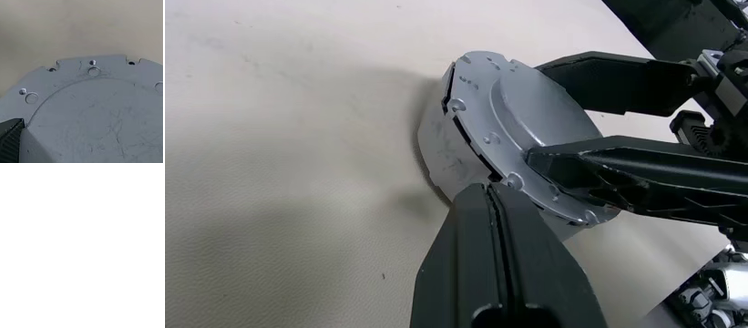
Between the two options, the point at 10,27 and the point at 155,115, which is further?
the point at 10,27

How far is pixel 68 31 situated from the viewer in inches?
7.19

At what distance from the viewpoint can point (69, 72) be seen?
11.2 cm

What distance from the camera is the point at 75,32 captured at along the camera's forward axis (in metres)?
0.18

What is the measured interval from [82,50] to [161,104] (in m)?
0.08

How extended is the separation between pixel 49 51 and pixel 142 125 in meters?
0.09

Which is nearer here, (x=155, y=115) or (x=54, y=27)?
(x=155, y=115)

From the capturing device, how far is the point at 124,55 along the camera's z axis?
0.12 meters

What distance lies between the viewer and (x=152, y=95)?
10.4cm

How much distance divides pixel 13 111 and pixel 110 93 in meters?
0.04

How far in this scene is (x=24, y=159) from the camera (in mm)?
90

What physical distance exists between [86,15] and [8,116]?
10.9cm

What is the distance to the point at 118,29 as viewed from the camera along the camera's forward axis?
18.3 cm

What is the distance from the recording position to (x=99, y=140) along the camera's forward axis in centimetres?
9.2

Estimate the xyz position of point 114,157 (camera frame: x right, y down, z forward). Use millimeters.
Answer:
(10, 23, 89)

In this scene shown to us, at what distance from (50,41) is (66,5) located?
3.3cm

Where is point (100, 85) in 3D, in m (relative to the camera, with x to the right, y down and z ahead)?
(0.007, 0.002, 0.105)

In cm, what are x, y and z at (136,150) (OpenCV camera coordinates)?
(1.7, 2.2, 9.1)

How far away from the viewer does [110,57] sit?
11.7cm
